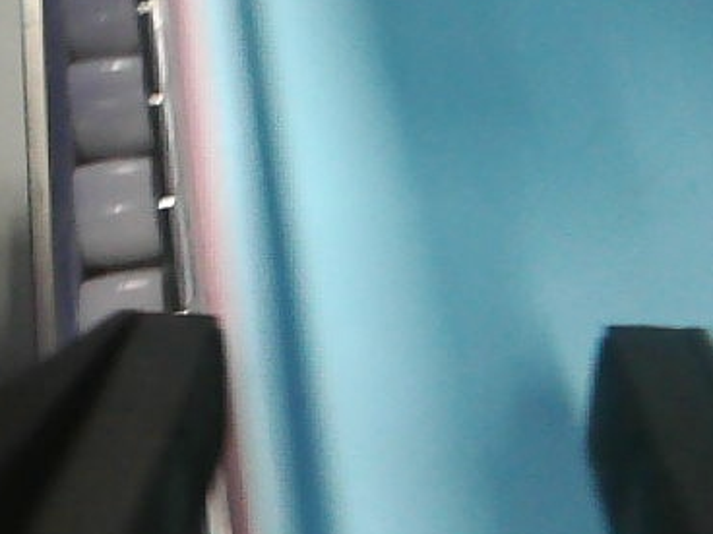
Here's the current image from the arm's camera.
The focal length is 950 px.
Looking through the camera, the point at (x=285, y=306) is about 0.228 metres away.
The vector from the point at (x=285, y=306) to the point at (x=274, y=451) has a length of 0.093 metres.
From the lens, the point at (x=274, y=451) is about 0.136 metres away.
